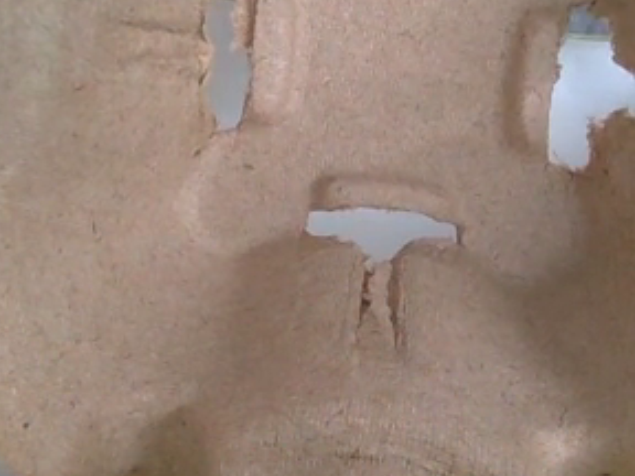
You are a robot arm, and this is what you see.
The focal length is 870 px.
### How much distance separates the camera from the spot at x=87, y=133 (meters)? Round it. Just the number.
0.10

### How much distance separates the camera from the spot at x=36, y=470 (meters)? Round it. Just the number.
0.09

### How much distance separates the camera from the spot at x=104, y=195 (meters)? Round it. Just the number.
0.10

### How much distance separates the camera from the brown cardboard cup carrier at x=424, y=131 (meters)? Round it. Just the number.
0.11

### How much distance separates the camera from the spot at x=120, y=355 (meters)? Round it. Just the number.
0.10

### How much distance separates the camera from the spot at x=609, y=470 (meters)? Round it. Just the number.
0.10

